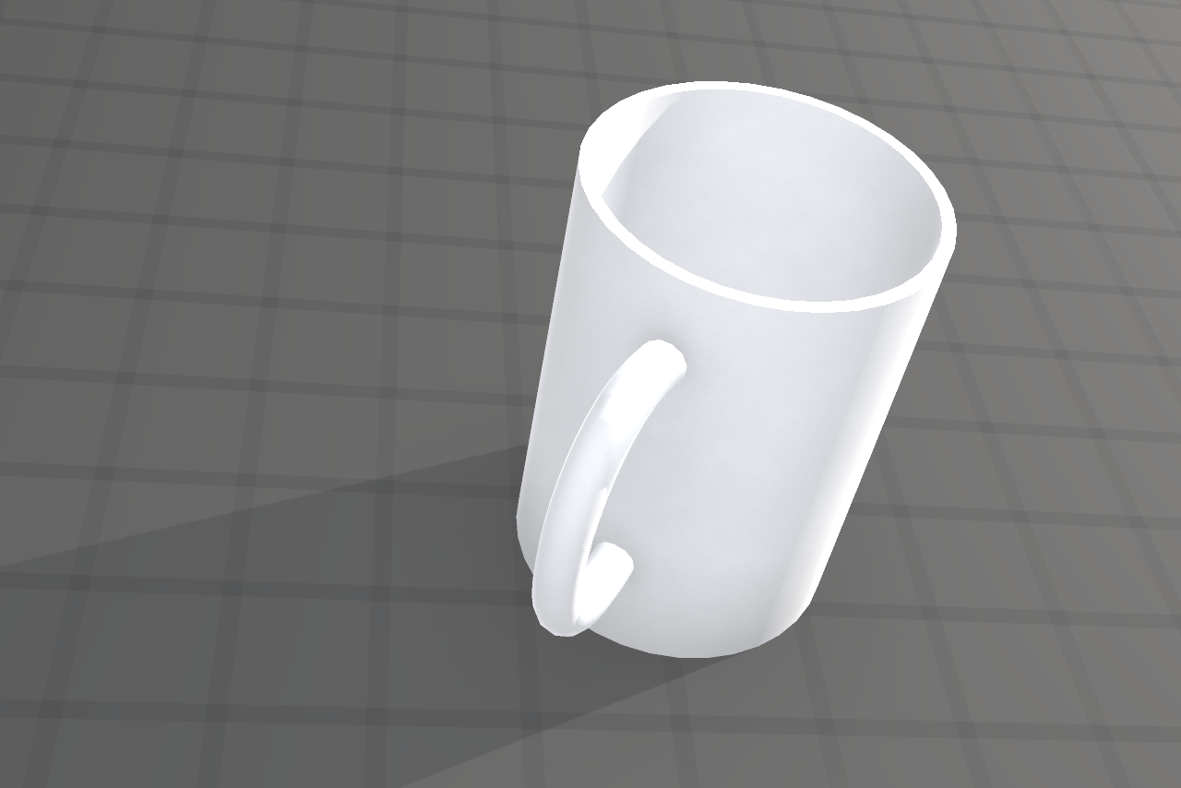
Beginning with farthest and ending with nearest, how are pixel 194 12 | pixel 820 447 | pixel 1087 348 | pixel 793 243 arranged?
pixel 194 12 → pixel 1087 348 → pixel 793 243 → pixel 820 447

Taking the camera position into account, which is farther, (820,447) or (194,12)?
(194,12)

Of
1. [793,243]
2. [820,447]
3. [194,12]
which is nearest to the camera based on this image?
[820,447]

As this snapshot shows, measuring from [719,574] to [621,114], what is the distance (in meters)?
0.101

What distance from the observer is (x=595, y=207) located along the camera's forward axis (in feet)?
0.931

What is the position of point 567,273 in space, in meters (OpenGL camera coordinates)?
(-0.005, 0.025, -0.303)

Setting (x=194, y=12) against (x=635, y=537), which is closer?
(x=635, y=537)

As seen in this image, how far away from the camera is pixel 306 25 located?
1.700ft

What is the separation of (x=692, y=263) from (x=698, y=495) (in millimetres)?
74

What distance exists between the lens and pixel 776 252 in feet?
1.151

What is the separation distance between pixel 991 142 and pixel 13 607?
1.211ft

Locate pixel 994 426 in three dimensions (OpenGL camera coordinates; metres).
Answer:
(0.115, -0.009, -0.418)

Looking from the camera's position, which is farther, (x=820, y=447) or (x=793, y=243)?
(x=793, y=243)

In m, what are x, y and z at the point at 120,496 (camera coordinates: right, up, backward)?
(-0.113, -0.025, -0.352)

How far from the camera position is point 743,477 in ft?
0.986

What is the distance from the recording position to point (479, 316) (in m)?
0.419

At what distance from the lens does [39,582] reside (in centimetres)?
33.0

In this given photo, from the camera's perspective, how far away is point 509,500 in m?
0.370

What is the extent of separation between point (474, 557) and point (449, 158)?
166 millimetres

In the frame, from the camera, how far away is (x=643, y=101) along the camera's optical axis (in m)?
0.314

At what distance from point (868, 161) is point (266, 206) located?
7.78 inches

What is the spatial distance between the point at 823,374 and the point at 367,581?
0.409ft

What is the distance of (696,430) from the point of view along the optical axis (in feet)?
0.961
